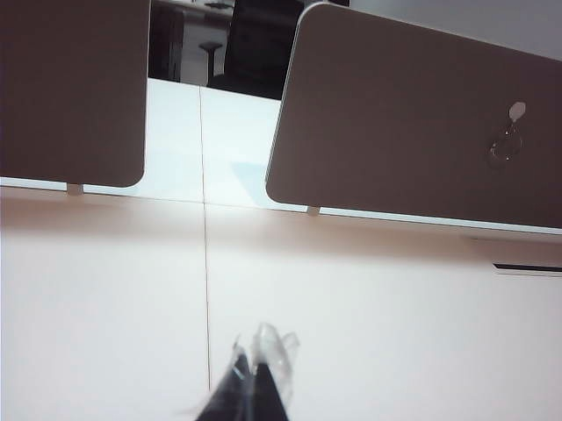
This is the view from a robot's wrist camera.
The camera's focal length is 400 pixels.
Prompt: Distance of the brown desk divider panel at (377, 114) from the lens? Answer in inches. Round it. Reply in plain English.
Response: 25 inches, roughly.

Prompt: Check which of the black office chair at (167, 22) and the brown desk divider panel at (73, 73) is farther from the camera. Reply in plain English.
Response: The black office chair is the farther one.

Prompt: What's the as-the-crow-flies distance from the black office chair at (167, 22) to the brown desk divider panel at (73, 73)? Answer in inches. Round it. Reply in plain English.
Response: Roughly 126 inches.

